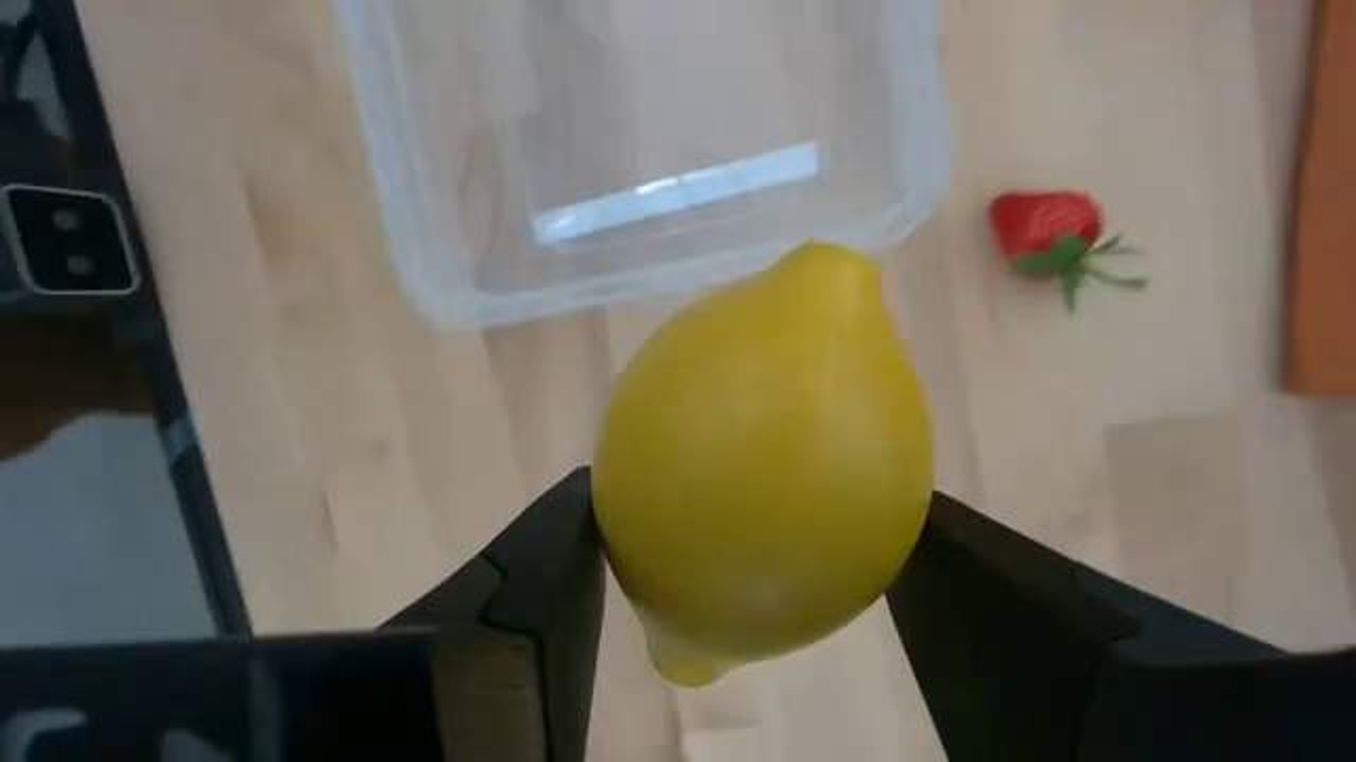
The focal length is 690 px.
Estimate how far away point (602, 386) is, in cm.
28.5
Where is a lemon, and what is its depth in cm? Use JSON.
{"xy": [765, 454], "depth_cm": 7.8}
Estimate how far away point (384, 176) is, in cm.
21.0
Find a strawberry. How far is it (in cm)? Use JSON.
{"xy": [1047, 223], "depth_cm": 22.6}
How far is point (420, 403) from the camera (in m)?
0.298
